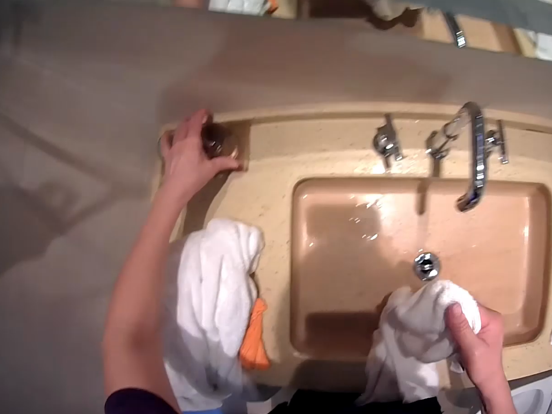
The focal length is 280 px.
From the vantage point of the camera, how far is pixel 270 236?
532 millimetres

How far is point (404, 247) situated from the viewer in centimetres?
56.1

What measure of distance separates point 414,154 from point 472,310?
1.048 feet

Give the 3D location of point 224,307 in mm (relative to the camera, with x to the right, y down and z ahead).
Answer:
(-85, 159, 423)

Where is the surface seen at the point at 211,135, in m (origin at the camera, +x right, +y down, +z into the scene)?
(-0.127, -0.139, 0.527)

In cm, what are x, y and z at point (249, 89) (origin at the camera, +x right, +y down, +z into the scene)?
(-5.1, -20.7, 46.5)

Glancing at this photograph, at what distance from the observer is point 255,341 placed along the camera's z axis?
48.8 cm

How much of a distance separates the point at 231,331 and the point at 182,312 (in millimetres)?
85

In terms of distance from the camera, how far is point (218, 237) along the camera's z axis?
0.46 meters

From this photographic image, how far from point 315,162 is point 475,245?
41.3 centimetres

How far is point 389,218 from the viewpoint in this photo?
57.7 centimetres

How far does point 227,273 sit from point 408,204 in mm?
404

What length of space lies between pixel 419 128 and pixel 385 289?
35.0 cm

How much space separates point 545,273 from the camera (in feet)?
1.25

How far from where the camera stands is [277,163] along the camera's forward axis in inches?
21.45

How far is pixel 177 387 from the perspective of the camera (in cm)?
45.1

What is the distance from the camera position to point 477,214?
51.6cm

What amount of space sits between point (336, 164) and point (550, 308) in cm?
58.3
